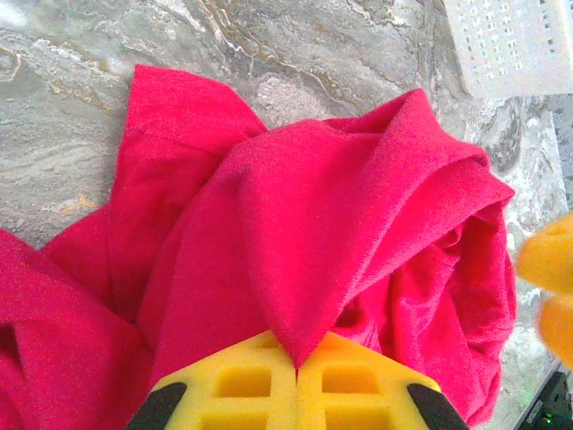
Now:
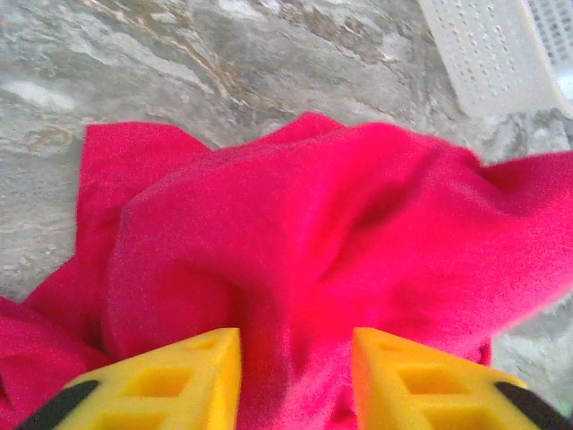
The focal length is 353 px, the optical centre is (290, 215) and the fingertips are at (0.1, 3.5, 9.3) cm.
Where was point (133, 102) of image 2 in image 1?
[105, 29]
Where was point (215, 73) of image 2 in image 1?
[208, 8]
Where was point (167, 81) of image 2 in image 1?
[150, 8]
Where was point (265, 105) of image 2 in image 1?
[264, 55]
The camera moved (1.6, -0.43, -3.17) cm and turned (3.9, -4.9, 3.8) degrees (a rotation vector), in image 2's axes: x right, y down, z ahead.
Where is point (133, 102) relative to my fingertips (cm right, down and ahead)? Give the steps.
Same point in image 1: (105, 29)
Lens distortion: small
With the camera's turn undone = (105, 29) rotated by (-3.9, 4.9, -3.8) degrees = (137, 76)
Parallax in y = 76 - 102 = -26 px
Pixels from centre = 76 - 215 = -139 px
Depth = (focal length * move down - pixels from centre * move ahead) / parallax = (353 * (-0.43) - (-139) * (-3.17)) / (-26) = (-151.79 - 440.63) / (-26) = -592.42 / (-26) = 22.8 cm
Right of the camera ≈ -10.3 cm
Down from the camera ≈ -7.4 cm
Offset = (right, down, depth) - fingertips = (-10.3, -7.4, 22.8) - (0.1, 3.5, 9.3) = (-10.4, -10.9, 13.5) cm
Between the fingers? no
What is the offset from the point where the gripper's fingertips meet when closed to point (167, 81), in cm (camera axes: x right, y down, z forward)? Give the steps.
Same point in image 1: (150, 8)
Lens distortion: small
With the camera's turn undone = (150, 8) rotated by (-3.9, 4.9, -3.8) degrees = (176, 53)
Parallax in y = 53 - 81 = -28 px
Pixels from centre = 53 - 215 = -162 px
Depth = (focal length * move down - pixels from centre * move ahead) / parallax = (353 * (-0.43) - (-162) * (-3.17)) / (-28) = (-151.79 - 513.54) / (-28) = -665.33 / (-28) = 23.8 cm
Right of the camera ≈ -8.4 cm
Down from the camera ≈ -9.2 cm
Offset = (right, down, depth) - fingertips = (-8.4, -9.2, 23.8) - (0.1, 3.5, 9.3) = (-8.5, -12.7, 14.5) cm
Between the fingers? no
